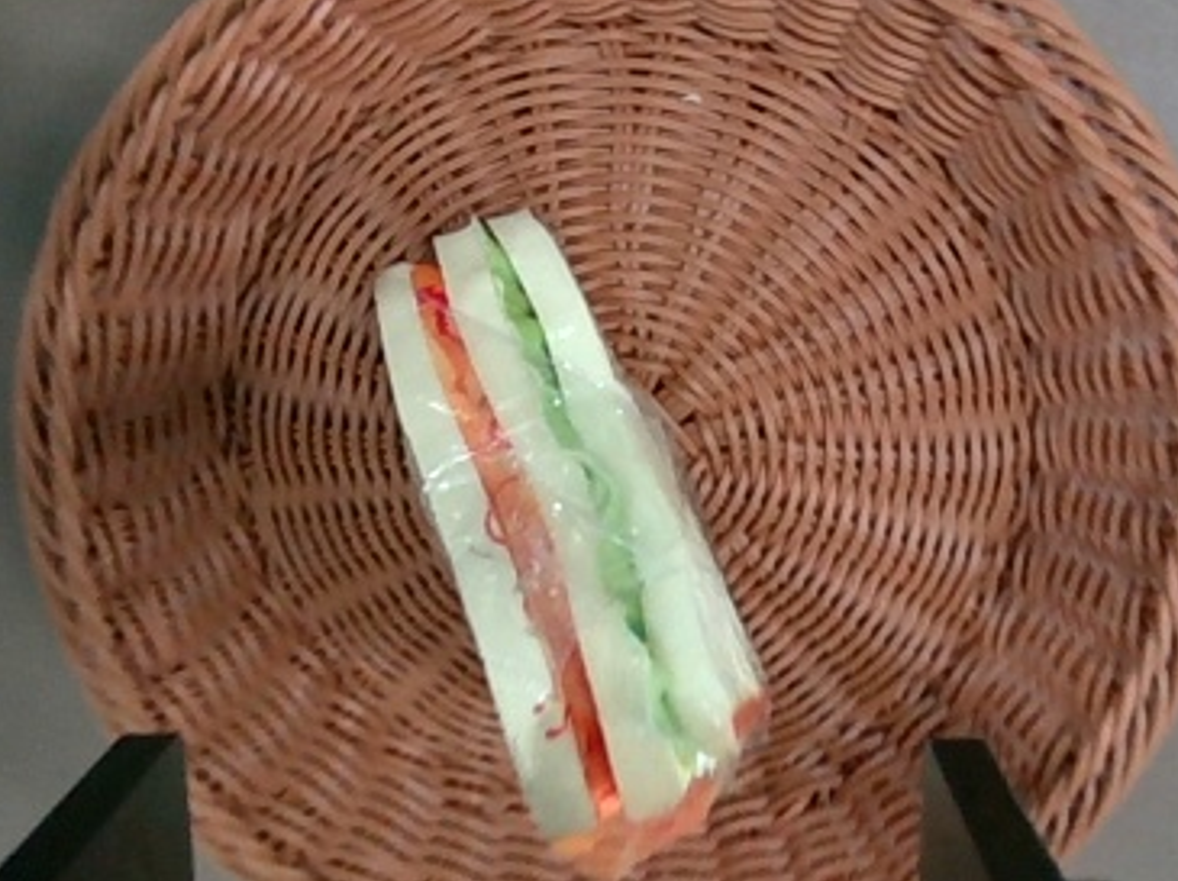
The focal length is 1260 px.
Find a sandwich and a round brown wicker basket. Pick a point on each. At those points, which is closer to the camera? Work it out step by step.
Sandwich: at (624, 676), depth ≈ 24.4 cm
Round brown wicker basket: at (876, 224), depth ≈ 32.3 cm
Depths: 24.4 < 32.3
Closer: sandwich
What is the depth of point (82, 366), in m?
0.304
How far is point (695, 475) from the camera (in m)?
0.338
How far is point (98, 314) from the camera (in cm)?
30.2
